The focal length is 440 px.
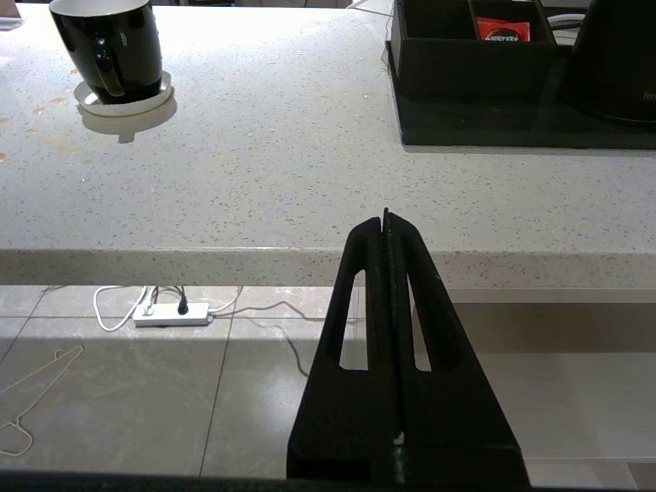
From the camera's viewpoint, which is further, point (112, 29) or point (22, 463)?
point (22, 463)

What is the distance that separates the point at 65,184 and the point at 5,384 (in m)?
1.14

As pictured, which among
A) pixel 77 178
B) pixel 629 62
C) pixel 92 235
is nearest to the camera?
pixel 92 235

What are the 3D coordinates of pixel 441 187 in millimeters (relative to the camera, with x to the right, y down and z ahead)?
(91, -46, 347)

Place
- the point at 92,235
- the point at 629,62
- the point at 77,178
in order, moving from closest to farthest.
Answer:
1. the point at 92,235
2. the point at 77,178
3. the point at 629,62

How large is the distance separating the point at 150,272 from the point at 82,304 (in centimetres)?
124.4

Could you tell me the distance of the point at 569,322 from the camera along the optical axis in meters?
0.70

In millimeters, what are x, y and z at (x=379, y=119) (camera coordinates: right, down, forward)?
(50, -121, 422)

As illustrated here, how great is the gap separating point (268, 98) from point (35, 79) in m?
0.26

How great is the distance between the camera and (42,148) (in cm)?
38.6

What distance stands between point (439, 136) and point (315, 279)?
18.4cm

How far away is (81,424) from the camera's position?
1.09 m

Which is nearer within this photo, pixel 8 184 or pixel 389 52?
pixel 8 184

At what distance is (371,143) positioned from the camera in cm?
39.2

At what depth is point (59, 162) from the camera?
370 millimetres

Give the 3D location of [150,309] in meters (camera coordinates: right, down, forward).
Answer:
(-0.521, 0.187, 1.315)

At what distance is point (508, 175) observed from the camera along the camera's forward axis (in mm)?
361

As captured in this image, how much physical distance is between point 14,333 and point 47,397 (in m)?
0.28

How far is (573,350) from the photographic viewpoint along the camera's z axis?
26.69 inches

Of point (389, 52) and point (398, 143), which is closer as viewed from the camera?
point (398, 143)

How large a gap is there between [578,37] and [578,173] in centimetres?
19.4

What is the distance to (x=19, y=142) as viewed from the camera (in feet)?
1.29

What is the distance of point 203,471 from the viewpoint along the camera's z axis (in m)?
1.01
